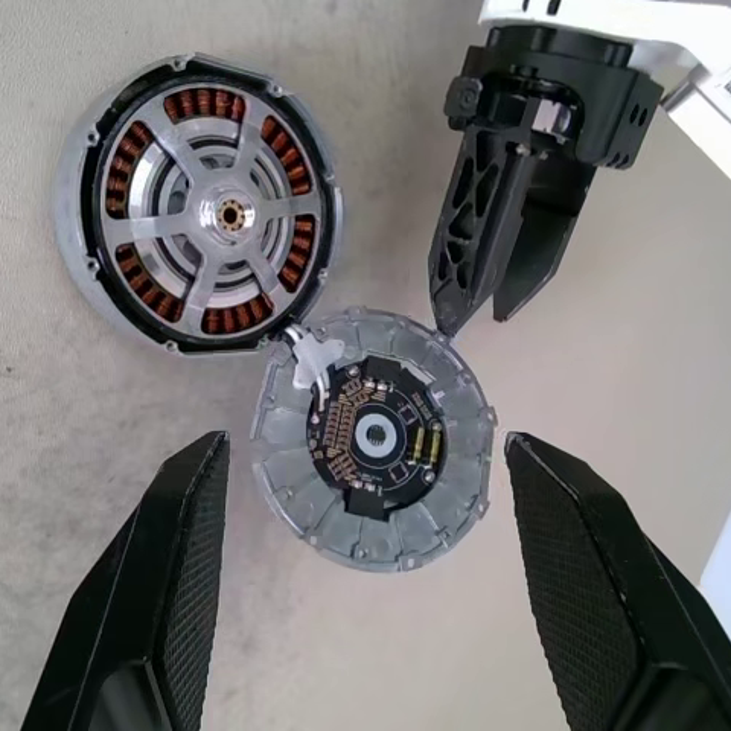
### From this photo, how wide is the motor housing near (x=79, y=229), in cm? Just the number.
9.2

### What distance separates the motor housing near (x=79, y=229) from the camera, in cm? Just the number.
17.4

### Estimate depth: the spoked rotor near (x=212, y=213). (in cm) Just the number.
18.5

